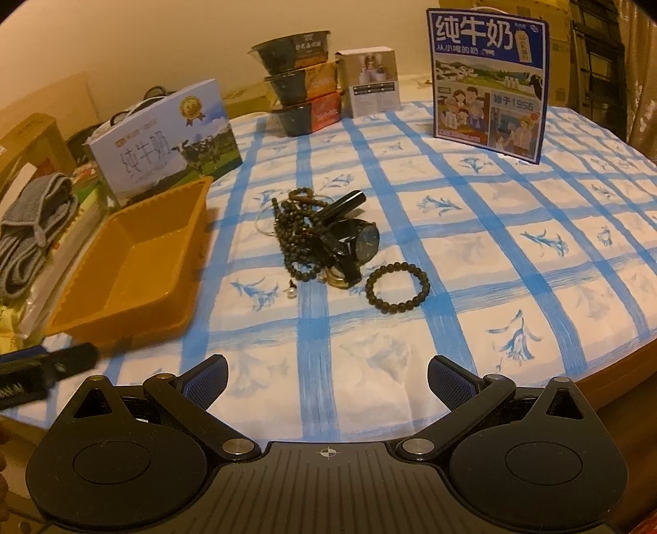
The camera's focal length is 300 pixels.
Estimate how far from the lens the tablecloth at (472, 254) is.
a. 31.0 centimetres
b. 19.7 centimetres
a
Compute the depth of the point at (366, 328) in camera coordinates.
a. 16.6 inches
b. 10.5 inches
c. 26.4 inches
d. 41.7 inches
b
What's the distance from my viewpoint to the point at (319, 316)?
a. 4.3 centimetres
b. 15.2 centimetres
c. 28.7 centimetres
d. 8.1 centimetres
c
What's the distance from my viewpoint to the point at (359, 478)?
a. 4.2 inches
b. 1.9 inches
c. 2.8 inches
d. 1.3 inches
b
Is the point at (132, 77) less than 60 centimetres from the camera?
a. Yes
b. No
b
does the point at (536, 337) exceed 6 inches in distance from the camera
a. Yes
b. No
a
